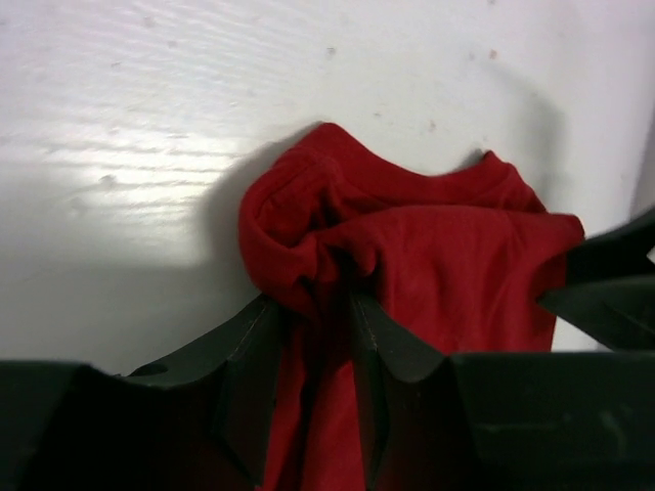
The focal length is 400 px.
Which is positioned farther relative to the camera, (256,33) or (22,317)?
(256,33)

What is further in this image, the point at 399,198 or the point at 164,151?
the point at 399,198

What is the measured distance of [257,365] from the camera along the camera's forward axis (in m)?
0.10

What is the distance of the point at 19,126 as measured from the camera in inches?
3.32

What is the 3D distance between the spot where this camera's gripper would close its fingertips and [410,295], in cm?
4.5

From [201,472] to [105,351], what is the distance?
5.5 centimetres

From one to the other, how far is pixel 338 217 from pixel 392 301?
0.04 m

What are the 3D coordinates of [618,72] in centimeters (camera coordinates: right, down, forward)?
(28.6, -17.0, 37.5)

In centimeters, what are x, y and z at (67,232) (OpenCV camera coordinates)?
(-6.1, -0.4, 9.4)

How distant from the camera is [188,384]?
2.31 inches

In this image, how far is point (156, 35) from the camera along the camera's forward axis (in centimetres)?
9.9

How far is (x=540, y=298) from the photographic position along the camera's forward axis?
0.25 meters

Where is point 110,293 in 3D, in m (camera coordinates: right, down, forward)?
(-0.056, 0.012, 0.104)

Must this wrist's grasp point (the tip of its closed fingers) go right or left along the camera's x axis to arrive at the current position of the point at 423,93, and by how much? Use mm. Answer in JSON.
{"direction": "right", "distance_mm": 50}

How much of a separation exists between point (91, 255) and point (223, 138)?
48 mm

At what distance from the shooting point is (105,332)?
105 mm

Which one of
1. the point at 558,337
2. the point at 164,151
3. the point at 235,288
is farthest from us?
the point at 558,337

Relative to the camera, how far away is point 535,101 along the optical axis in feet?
0.85

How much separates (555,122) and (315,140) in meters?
0.24

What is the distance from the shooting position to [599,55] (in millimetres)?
327

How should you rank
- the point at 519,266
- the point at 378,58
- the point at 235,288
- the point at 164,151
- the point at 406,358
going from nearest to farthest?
the point at 406,358 → the point at 164,151 → the point at 235,288 → the point at 378,58 → the point at 519,266

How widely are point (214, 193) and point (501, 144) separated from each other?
0.19 metres

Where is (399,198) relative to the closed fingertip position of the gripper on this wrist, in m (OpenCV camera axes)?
(0.038, -0.037, 0.018)

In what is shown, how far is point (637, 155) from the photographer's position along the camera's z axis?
0.51m

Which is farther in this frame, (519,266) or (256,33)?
(519,266)

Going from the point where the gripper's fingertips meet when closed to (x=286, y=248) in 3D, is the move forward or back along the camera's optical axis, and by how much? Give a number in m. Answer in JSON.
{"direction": "back", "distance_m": 0.026}

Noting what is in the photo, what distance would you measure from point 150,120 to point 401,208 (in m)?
0.10
